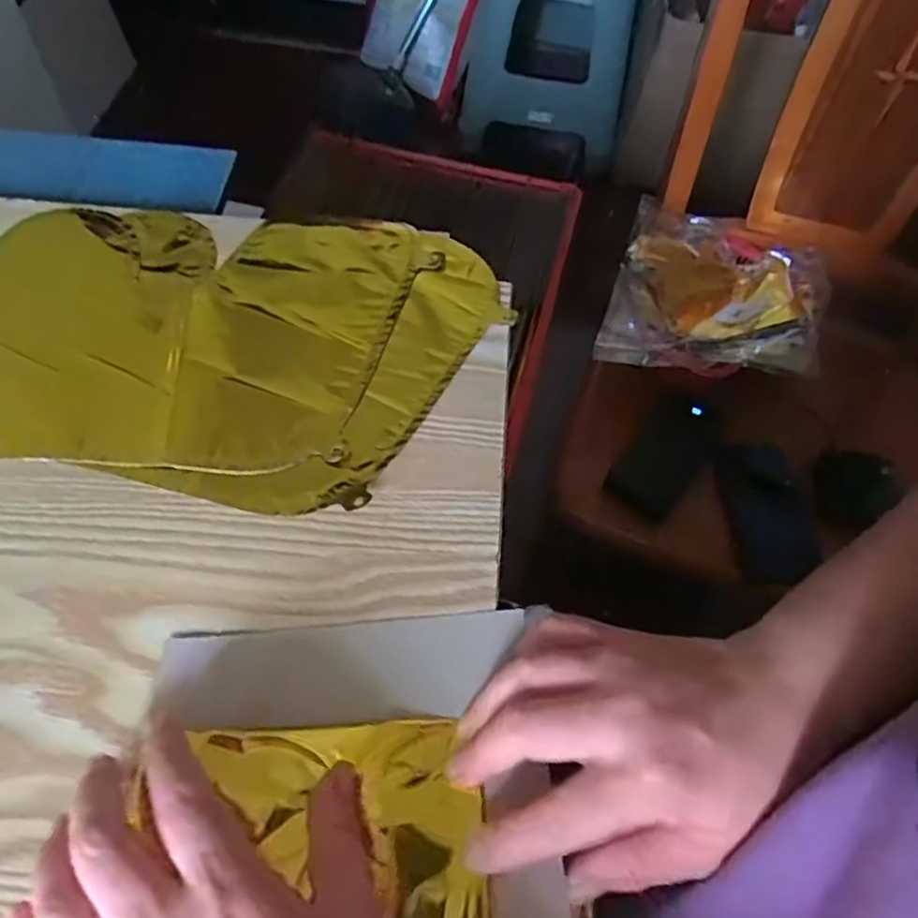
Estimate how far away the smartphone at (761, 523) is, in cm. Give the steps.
Opposite edges: (749, 444), (787, 586)
Physical size parallel to the image plane ≈ 15.6 cm
Apparent size = √((787 − 749)² + (586 − 444)²) = 147 px
Focal length ≈ 720 px
Depth = focal length × physical size ÷ apparent size = 720 × 15.6 ÷ 147 = 76.4 cm
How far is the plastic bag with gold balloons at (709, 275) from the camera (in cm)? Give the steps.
Opposite edges: (612, 287), (817, 351)
Physical size parallel to the image plane ≈ 24.2 cm
Apparent size = √((817 − 612)² + (351 − 287)²) = 215 px
Depth = focal length × physical size ÷ apparent size = 720 × 24.2 ÷ 215 = 81.0 cm
